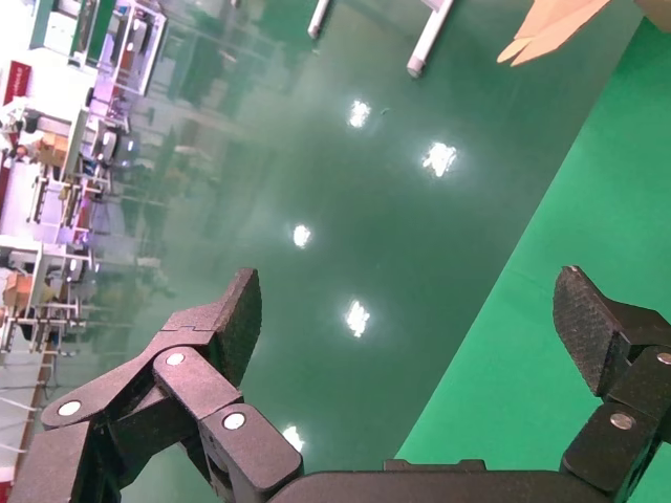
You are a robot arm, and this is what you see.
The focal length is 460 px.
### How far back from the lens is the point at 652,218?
Around 10.4 inches

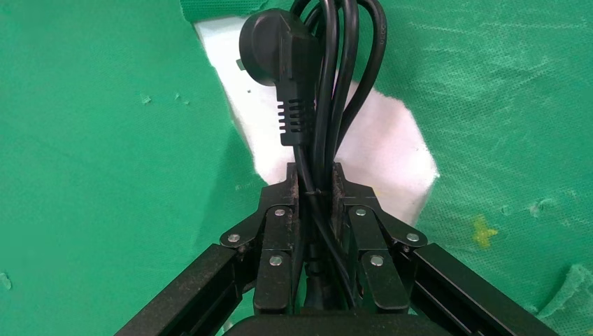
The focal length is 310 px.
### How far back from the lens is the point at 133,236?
Around 8.3 inches

